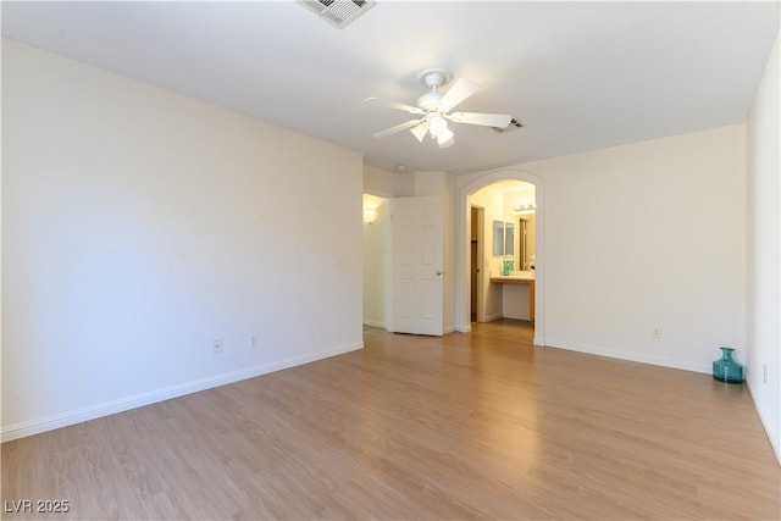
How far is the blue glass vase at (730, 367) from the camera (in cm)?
341.4
